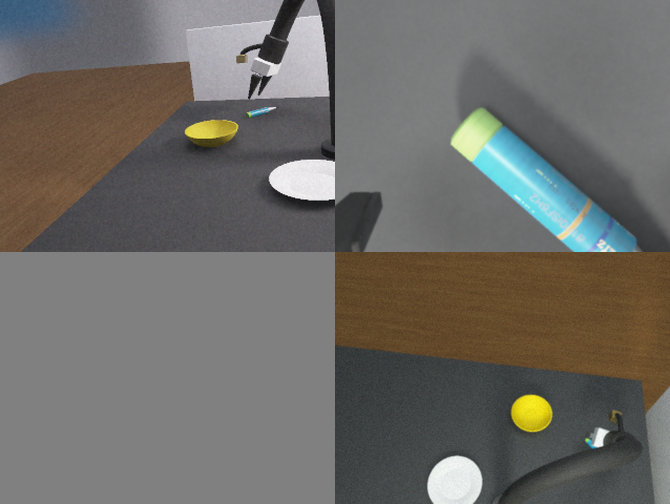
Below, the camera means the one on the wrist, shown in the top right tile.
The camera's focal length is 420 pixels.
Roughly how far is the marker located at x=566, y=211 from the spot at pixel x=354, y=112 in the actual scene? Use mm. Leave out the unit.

93

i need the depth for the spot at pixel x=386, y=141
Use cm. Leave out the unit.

16.8

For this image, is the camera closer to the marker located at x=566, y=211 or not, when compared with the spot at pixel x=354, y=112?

Yes.

